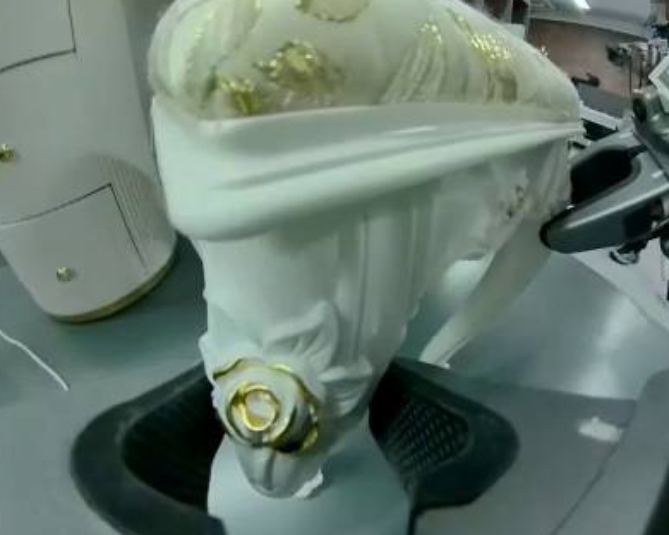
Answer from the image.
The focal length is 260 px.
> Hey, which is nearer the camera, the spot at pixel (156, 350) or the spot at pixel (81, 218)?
spot at pixel (81, 218)
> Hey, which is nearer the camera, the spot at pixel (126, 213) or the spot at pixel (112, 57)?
spot at pixel (112, 57)
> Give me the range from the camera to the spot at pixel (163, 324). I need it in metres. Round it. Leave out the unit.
0.43
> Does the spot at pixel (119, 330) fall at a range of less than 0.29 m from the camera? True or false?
false
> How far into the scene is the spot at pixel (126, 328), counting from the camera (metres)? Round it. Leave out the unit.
0.41
